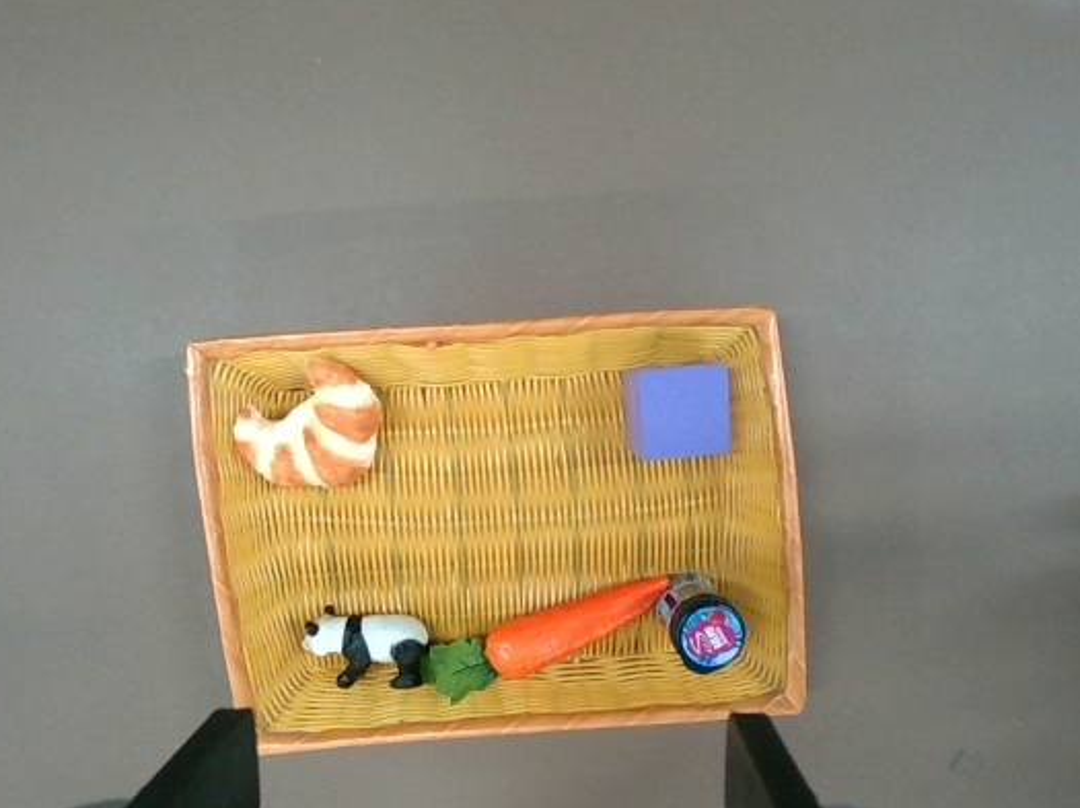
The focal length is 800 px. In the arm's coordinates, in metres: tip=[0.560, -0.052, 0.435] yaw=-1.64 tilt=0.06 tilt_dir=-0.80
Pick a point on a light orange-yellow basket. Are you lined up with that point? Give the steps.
Light orange-yellow basket: at (505, 502)
Going straight down, the gripper lands at: (507, 515)
Gap right in the picture ~ -0.002 m
Gap up in the picture ~ 0.010 m
Picture right, in the arm's axes = (cos(yaw), sin(yaw)) = (cos(-1.64), sin(-1.64)) = (-0.069, -0.998)
Picture up, in the arm's axes = (-sin(yaw), cos(yaw)) = (0.998, -0.069)
Move = gap right * picture right + gap up * picture up = -0.002 * (-0.069, -0.998) + 0.010 * (0.998, -0.069) = (0.010, 0.001) m
Target = tip + move = (0.560, -0.052) + (0.010, 0.001) = (0.570, -0.051) m
Length of the move = sqrt(0.010**2 + 0.001**2) = 0.010 m
Lined up (within 0.02 m)? 0.010 < 0.02, so yes
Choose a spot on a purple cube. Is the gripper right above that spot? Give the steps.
Purple cube: at (679, 408)
Going straight down, the gripper lands at: (507, 515)
Gap right in the picture ~ 0.118 m
Gap up in the picture ~ 0.077 m
Picture right, in the arm's axes = (cos(yaw), sin(yaw)) = (cos(-1.64), sin(-1.64)) = (-0.069, -0.998)
Picture up, in the arm's axes = (-sin(yaw), cos(yaw)) = (0.998, -0.069)
Move = gap right * picture right + gap up * picture up = 0.118 * (-0.069, -0.998) + 0.077 * (0.998, -0.069) = (0.069, -0.123) m
Target = tip + move = (0.560, -0.052) + (0.069, -0.123) = (0.629, -0.175) m
Length of the move = sqrt(0.069**2 + (-0.123)**2) = 0.141 m
Lined up (within 0.02 m)? 0.141 >= 0.02, so no
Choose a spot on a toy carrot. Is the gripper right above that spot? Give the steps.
Toy carrot: at (527, 644)
Going straight down, the gripper lands at: (507, 515)
Gap right in the picture ~ 0.013 m
Gap up in the picture ~ -0.090 m
Picture right, in the arm's axes = (cos(yaw), sin(yaw)) = (cos(-1.64), sin(-1.64)) = (-0.069, -0.998)
Picture up, in the arm's axes = (-sin(yaw), cos(yaw)) = (0.998, -0.069)
Move = gap right * picture right + gap up * picture up = 0.013 * (-0.069, -0.998) + (-0.090) * (0.998, -0.069) = (-0.091, -0.007) m
Target = tip + move = (0.560, -0.052) + (-0.091, -0.007) = (0.469, -0.059) m
Length of the move = sqrt((-0.091)**2 + (-0.007)**2) = 0.091 m
Lined up (within 0.02 m)? 0.091 >= 0.02, so no
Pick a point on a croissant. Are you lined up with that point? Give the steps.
Croissant: at (321, 445)
Going straight down, the gripper lands at: (507, 515)
Gap right in the picture ~ -0.124 m
Gap up in the picture ~ 0.057 m
Picture right, in the arm's axes = (cos(yaw), sin(yaw)) = (cos(-1.64), sin(-1.64)) = (-0.069, -0.998)
Picture up, in the arm's axes = (-sin(yaw), cos(yaw)) = (0.998, -0.069)
Move = gap right * picture right + gap up * picture up = -0.124 * (-0.069, -0.998) + 0.057 * (0.998, -0.069) = (0.065, 0.120) m
Target = tip + move = (0.560, -0.052) + (0.065, 0.120) = (0.625, 0.068) m
Length of the move = sqrt(0.065**2 + 0.120**2) = 0.136 m
Lined up (within 0.02 m)? 0.136 >= 0.02, so no
